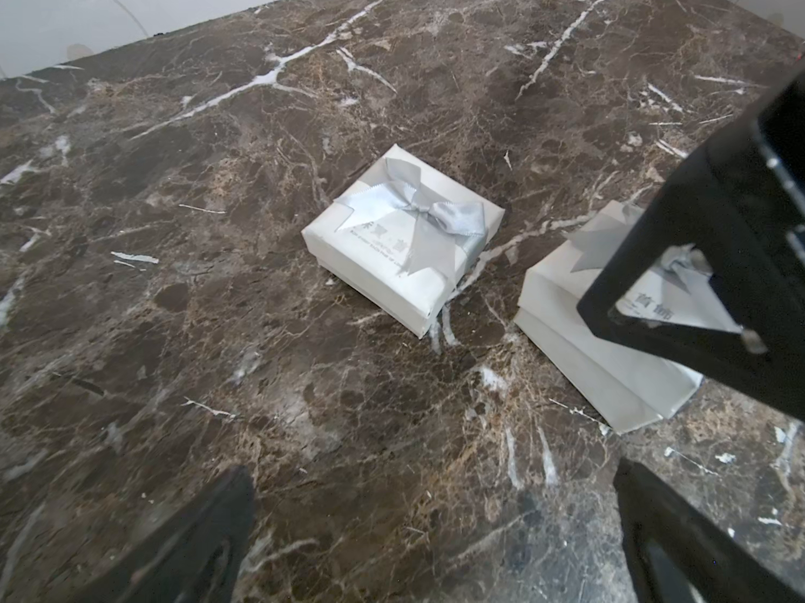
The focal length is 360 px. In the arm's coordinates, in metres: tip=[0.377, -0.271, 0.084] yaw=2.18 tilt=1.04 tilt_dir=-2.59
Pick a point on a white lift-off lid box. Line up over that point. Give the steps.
White lift-off lid box: at (364, 253)
Spot straight below the gripper: (417, 498)
Offset right in the image ≈ -0.029 m
Offset up in the image ≈ 0.091 m
Image right, in the arm's axes = (cos(yaw), sin(yaw)) = (cos(2.18), sin(2.18)) = (-0.572, 0.820)
Image up, in the arm's axes = (-sin(yaw), cos(yaw)) = (-0.820, -0.572)
Move = offset right × image right + offset up × image up = -0.029 × (-0.572, 0.820) + 0.091 × (-0.820, -0.572) = (-0.058, -0.076) m
Goal = tip + move = (0.377, -0.271) + (-0.058, -0.076) = (0.319, -0.347) m
Length of the move = √((-0.058)² + (-0.076)²) = 0.096 m
Already lined up (within 0.02 m)? 0.096 ≥ 0.02, so no
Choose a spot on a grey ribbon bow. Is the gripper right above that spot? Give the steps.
Grey ribbon bow: at (450, 224)
Spot straight below the gripper: (417, 498)
Offset right in the image ≈ 0.011 m
Offset up in the image ≈ 0.107 m
Image right, in the arm's axes = (cos(yaw), sin(yaw)) = (cos(2.18), sin(2.18)) = (-0.572, 0.820)
Image up, in the arm's axes = (-sin(yaw), cos(yaw)) = (-0.820, -0.572)
Move = offset right × image right + offset up × image up = 0.011 × (-0.572, 0.820) + 0.107 × (-0.820, -0.572) = (-0.094, -0.052) m
Goal = tip + move = (0.377, -0.271) + (-0.094, -0.052) = (0.283, -0.323) m
Length of the move = √((-0.094)² + (-0.052)²) = 0.107 m
Lined up (within 0.02 m)? 0.107 ≥ 0.02, so no
